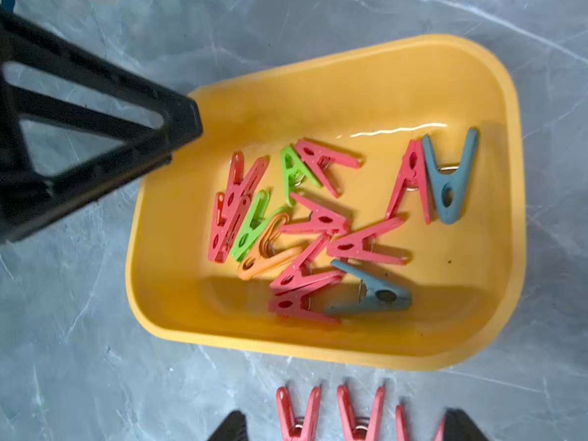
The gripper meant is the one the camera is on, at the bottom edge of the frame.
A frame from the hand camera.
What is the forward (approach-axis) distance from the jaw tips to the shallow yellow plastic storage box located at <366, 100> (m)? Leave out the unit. 0.177
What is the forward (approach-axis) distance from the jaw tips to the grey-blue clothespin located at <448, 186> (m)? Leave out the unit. 0.143
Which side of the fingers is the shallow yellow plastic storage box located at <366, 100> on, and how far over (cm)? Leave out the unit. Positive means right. 2.0
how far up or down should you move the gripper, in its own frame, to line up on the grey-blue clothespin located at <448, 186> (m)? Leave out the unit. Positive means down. -0.022
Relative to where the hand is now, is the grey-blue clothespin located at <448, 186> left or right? right
